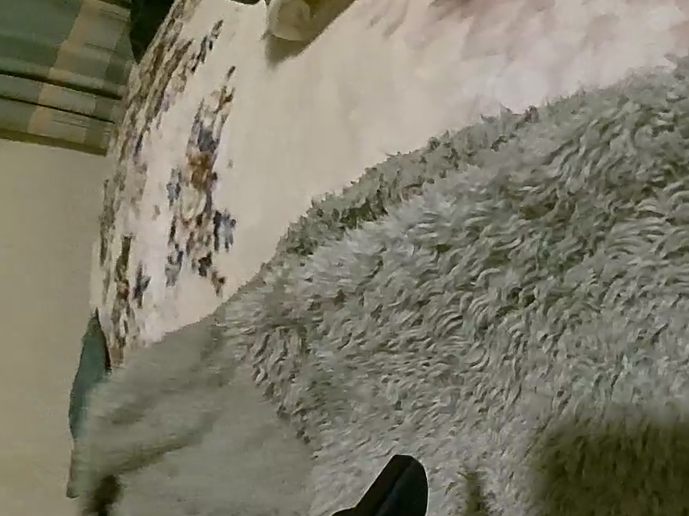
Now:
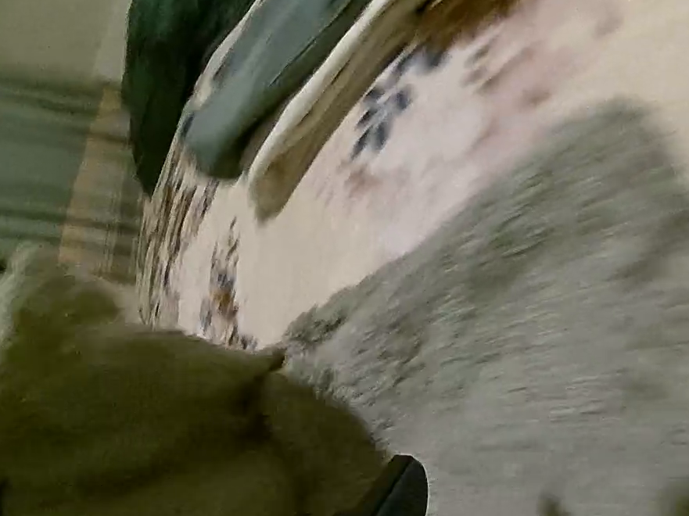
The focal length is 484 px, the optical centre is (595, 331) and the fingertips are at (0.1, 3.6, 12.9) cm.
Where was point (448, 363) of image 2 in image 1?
[639, 295]
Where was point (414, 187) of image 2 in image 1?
[562, 16]
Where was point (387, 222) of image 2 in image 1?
[502, 57]
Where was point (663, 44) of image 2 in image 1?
out of view
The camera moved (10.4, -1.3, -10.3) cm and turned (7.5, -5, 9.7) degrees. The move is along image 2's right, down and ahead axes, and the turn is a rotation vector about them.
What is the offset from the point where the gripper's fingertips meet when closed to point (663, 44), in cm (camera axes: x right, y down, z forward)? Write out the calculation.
Match in image 1: out of view, so can't triangulate
Estimated depth: about 22.3 cm
Right of the camera: about 3.6 cm
Down from the camera: about -15.3 cm
Offset = (right, down, depth) - fingertips = (3.6, -15.3, 22.3) - (0.1, 3.6, 12.9) = (3.5, -18.9, 9.4) cm
If I closed now, would that point be between the fingertips? no
